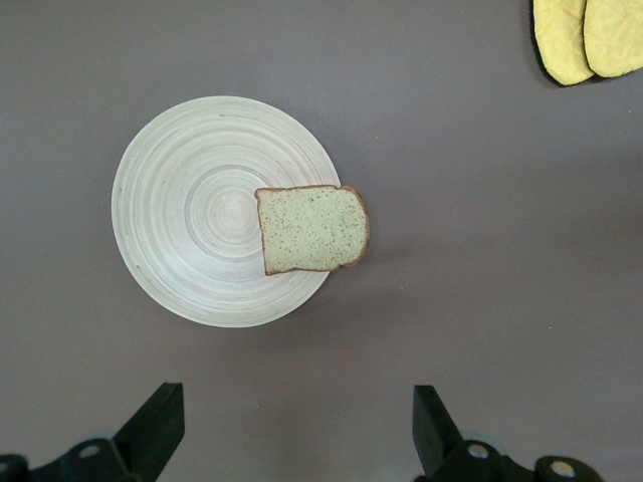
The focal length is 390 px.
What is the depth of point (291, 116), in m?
0.516
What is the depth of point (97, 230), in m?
0.536
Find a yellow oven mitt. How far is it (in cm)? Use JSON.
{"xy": [613, 20], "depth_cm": 47.9}
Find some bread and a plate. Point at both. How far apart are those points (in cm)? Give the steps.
Bread: pixel (313, 225), depth ≈ 49.4 cm
Plate: pixel (191, 171), depth ≈ 51.3 cm
Gap in the image plane ≈ 17.8 cm
Depth gap = 51.3 - 49.4 = 1.9 cm
Distance = √(gap in the image plane² + depth gap²) = √(17.8² + 1.9²) = 17.9 cm
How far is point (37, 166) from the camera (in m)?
0.514
